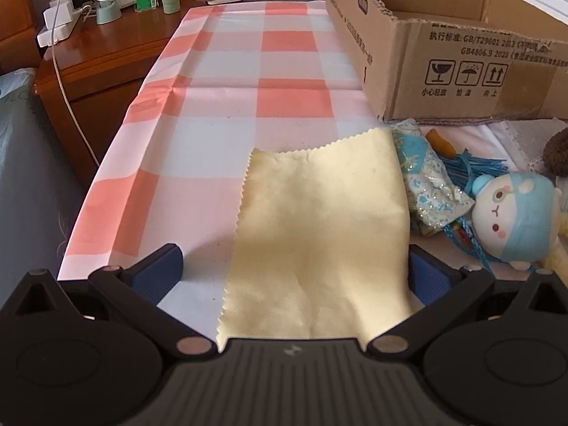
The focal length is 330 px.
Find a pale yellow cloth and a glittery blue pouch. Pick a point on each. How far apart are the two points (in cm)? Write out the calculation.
Pale yellow cloth: at (318, 230), depth ~ 15.2 cm
Glittery blue pouch: at (428, 189), depth ~ 15.6 cm
Gap across the image ~ 5.9 cm
Depth gap = 15.6 - 15.2 = 0.4 cm
Total distance = sqrt(gap across the image**2 + depth gap**2) = sqrt(5.9**2 + 0.4**2) = 5.9 cm
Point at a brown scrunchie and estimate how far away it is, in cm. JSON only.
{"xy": [567, 142], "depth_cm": 17.4}
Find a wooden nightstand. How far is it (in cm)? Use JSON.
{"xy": [108, 55], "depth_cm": 45.8}
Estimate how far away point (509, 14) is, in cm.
35.1
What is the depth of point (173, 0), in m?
0.568
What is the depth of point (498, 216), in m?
0.132
